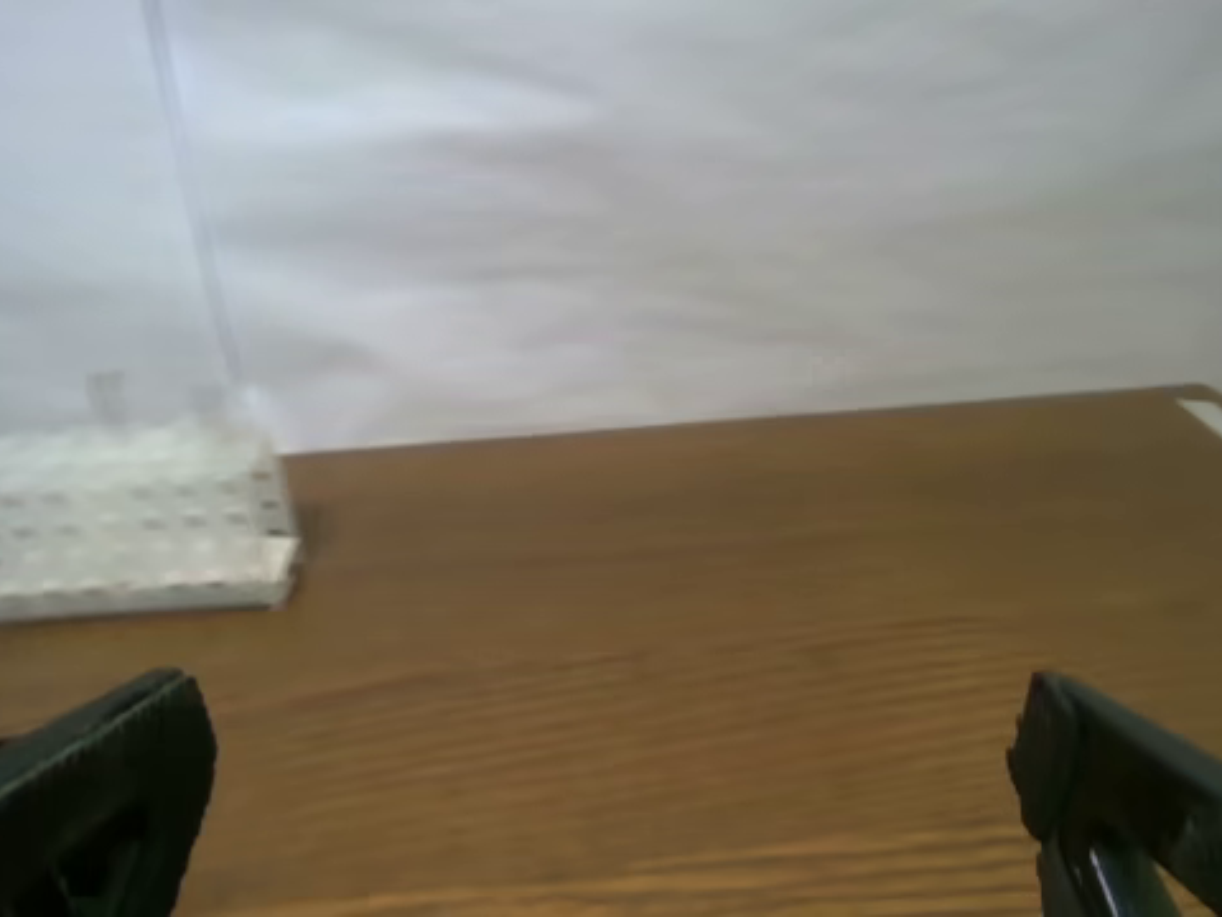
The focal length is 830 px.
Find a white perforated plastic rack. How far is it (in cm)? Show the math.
Location: (108, 520)
Edge pixels: (87, 431), (99, 611)
Size in pixels = √((99 - 87)² + (611 - 431)²) = 180 px
Actual size ≈ 9.9 cm
Depth = focal length × actual size / size in pixels = 830 × 9.9 / 180 = 45.6 cm
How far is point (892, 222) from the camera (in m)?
0.592
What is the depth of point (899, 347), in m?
0.641
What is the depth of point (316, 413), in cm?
61.7
